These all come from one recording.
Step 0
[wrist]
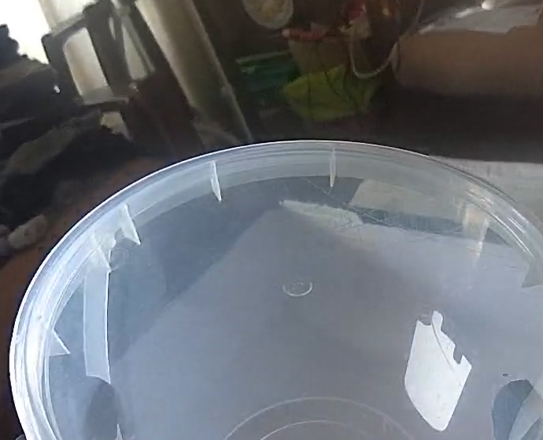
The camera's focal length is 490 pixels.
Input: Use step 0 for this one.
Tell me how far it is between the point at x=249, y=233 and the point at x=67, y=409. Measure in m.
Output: 0.072 metres
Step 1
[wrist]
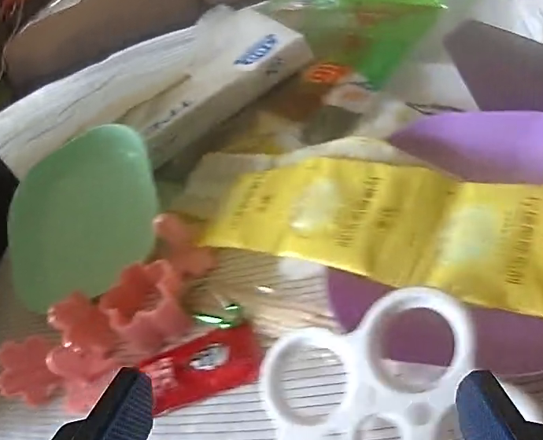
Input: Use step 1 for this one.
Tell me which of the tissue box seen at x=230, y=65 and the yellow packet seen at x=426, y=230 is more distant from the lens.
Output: the tissue box
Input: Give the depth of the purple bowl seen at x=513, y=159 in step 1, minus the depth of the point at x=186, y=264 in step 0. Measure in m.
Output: 0.078 metres
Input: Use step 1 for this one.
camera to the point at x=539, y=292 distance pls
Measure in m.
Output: 0.161 metres
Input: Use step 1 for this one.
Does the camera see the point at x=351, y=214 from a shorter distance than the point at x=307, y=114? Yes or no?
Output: yes
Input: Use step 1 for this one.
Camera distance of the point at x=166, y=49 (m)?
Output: 0.537 metres
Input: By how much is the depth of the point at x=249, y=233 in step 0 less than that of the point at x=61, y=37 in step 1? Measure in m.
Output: 0.942 metres
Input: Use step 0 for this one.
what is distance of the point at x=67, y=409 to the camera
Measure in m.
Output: 0.091 metres
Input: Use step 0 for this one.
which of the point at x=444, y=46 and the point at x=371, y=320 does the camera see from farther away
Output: the point at x=444, y=46
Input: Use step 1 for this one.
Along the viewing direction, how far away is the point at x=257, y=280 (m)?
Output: 0.272 metres
